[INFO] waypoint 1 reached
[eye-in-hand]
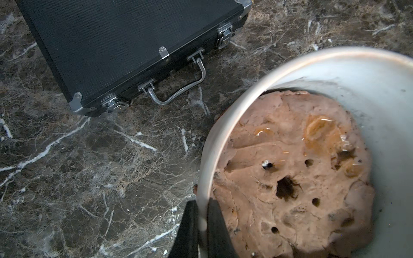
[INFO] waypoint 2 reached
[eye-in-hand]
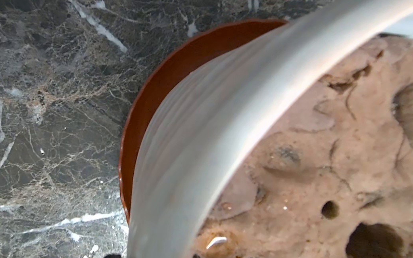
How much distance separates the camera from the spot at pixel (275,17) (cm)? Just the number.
24.2
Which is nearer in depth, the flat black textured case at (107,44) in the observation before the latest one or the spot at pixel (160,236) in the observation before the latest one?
flat black textured case at (107,44) in the observation before the latest one
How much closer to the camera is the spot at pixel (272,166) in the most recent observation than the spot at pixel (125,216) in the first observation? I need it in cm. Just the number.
13.2
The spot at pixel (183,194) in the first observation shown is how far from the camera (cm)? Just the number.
25.4
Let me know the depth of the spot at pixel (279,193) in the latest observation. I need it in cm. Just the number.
12.0
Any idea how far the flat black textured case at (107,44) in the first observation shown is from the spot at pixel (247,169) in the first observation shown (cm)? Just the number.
24.1
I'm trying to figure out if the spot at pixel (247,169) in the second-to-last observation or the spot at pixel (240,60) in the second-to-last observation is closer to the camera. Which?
spot at pixel (247,169) in the second-to-last observation
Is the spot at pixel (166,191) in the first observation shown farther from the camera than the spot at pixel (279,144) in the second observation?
yes
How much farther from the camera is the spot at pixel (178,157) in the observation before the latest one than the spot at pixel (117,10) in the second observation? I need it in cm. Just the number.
5.2
